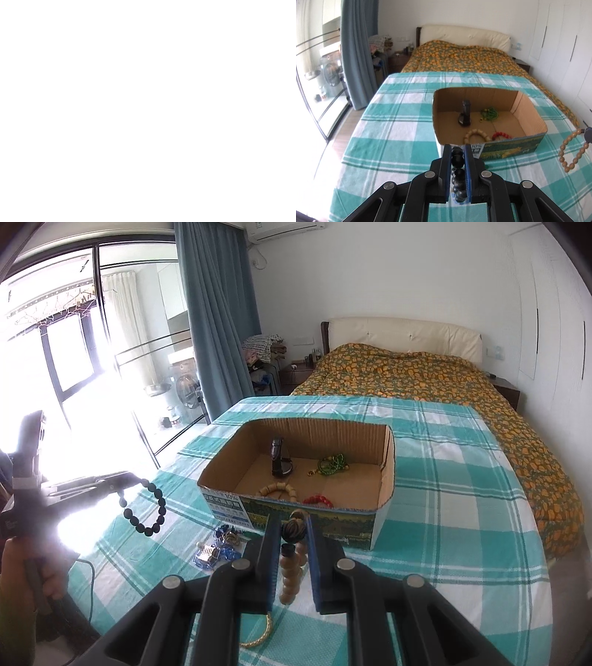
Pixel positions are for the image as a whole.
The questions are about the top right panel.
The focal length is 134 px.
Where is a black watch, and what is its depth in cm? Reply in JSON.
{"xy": [465, 114], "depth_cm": 37.4}
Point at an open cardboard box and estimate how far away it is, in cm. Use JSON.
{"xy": [535, 111], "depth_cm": 35.5}
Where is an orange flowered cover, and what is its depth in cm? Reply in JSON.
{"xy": [468, 58], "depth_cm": 193.0}
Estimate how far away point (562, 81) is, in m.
1.68
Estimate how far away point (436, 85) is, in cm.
60.3
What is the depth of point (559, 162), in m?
0.30
